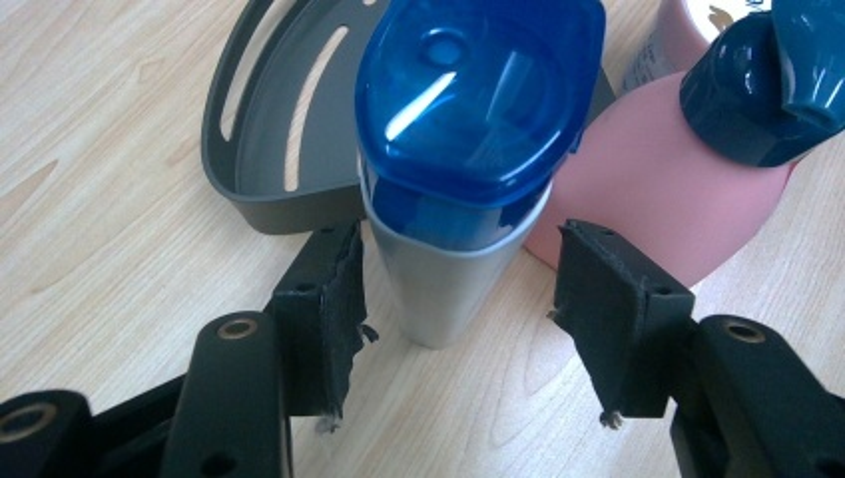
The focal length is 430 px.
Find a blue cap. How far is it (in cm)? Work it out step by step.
Pixel: (459, 170)
Edge pixels: (357, 126), (582, 126)
Span in pixels = 582 − 357 = 225 px
Actual span ≈ 3.1 cm
Distance from the camera = focal length × actual span ÷ span in pixels = 430 × 3.1 ÷ 225 = 5.9 cm
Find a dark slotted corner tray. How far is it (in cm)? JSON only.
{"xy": [278, 170], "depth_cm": 23.5}
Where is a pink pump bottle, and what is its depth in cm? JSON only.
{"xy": [688, 170], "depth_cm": 12.1}
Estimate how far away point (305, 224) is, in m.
0.21
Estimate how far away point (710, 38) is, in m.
0.18
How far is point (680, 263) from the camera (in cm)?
14.1
